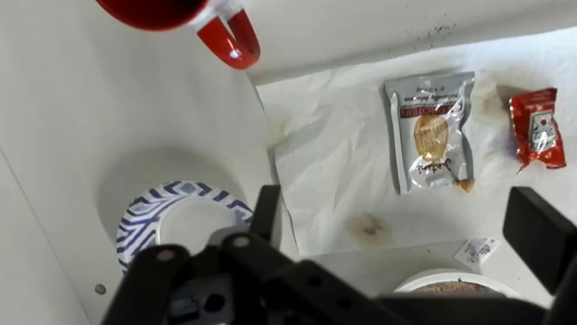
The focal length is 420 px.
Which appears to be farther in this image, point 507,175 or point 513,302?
point 507,175

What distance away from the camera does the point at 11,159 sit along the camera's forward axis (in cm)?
43.4

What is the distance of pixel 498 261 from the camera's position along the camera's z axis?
0.383 meters

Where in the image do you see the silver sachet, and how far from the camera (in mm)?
(432, 130), 347 mm

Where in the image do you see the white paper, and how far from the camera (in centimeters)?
[333, 176], 37.8 centimeters

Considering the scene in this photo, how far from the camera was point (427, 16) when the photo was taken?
12.84 inches

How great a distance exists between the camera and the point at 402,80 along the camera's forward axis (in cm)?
34.1

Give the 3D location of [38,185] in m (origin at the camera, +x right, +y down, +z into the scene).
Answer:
(-0.252, 0.023, 0.439)

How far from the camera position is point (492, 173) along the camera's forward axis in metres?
0.355

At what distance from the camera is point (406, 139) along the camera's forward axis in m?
0.348

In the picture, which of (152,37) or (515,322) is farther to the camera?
(152,37)

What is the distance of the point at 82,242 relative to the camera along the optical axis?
1.489 feet

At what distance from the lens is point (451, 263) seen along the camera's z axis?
0.391m

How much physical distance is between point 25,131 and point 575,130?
1.638 feet

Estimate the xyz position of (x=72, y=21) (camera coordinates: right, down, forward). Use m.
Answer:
(-0.188, -0.123, 0.377)

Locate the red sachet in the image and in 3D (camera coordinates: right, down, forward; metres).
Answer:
(539, 128), at (0.201, -0.027, 0.323)

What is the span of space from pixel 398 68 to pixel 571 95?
0.141 meters

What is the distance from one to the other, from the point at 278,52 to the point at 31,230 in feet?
1.057

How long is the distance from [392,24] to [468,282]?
0.731 feet

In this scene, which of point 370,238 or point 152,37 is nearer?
point 152,37
